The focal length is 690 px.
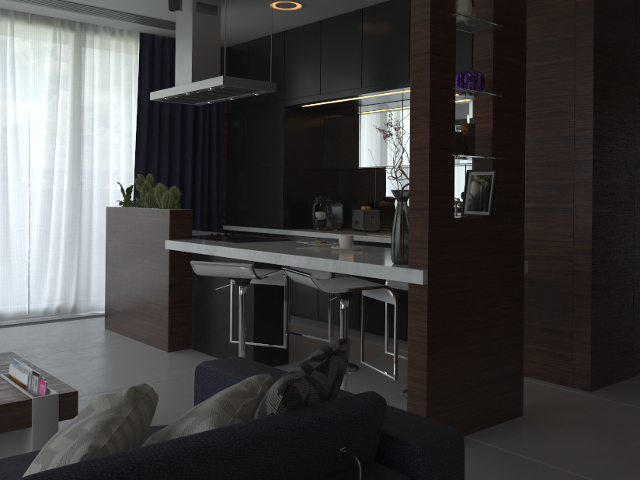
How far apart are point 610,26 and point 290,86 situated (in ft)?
9.41

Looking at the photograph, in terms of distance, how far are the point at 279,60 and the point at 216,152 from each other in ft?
3.93

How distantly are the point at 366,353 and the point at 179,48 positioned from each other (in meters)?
2.63

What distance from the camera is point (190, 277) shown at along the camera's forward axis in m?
4.75

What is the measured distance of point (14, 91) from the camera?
5528mm

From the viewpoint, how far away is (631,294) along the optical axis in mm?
4162

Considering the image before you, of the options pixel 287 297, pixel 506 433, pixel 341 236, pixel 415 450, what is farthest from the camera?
pixel 287 297

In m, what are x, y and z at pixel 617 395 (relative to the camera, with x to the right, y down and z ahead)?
(1.61, 0.84, 3.82)

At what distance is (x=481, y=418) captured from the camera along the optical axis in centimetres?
323

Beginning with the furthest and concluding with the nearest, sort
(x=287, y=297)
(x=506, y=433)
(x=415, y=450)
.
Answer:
(x=287, y=297)
(x=506, y=433)
(x=415, y=450)

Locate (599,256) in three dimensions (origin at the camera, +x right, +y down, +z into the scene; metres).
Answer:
(1.56, 0.09, 3.89)

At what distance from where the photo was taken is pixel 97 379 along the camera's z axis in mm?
3982

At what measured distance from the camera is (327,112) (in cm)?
636

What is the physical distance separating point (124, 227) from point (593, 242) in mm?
3261

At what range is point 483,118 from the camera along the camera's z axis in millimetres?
3217

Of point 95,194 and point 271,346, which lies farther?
point 95,194

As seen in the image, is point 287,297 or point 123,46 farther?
point 123,46

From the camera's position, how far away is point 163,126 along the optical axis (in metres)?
6.41

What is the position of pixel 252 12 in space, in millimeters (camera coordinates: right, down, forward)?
(-546, -1848, 5463)

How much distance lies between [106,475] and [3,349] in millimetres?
3937

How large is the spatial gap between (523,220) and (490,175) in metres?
0.35

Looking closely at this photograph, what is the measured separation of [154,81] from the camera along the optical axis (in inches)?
249

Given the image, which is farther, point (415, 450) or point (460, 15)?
point (460, 15)
